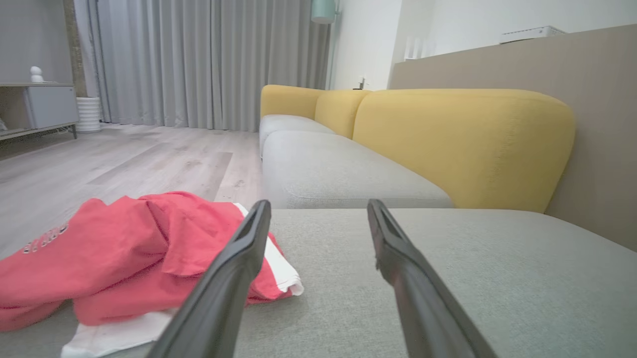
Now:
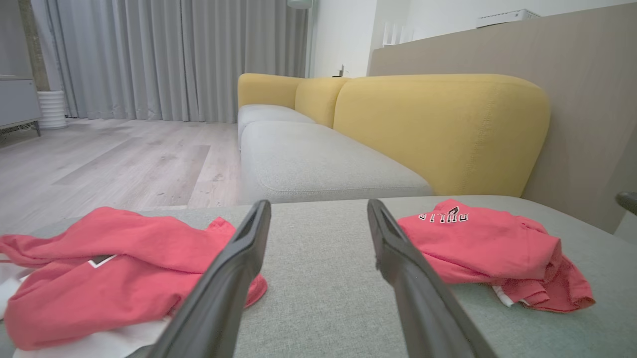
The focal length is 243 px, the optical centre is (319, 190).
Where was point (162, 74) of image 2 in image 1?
[190, 84]
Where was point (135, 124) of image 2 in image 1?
[163, 130]
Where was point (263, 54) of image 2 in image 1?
[286, 67]
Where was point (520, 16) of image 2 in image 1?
[544, 33]
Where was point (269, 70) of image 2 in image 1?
[291, 82]
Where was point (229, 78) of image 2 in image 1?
[253, 89]
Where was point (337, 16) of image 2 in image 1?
[359, 31]
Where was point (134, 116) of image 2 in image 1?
[162, 123]
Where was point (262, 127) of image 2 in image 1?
[284, 136]
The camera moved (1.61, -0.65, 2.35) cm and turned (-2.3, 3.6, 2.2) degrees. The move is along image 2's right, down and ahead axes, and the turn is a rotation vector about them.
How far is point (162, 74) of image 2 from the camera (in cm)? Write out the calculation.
In image 1: (190, 84)
Lens distortion: small
Corrected for the turn = (190, 84) rotated by (2.3, -3.6, -2.2) degrees = (163, 74)
Parallax in x = 163 - 162 = 1 px, too small to triangulate
Depth by eye ≈ 296.5 cm
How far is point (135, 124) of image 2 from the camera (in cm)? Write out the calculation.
In image 1: (163, 130)
Lens distortion: small
Corrected for the turn = (163, 130) rotated by (2.3, -3.6, -2.2) degrees = (136, 123)
Parallax in x = 136 - 135 = 1 px, too small to triangulate
Depth by eye ≈ 282.8 cm
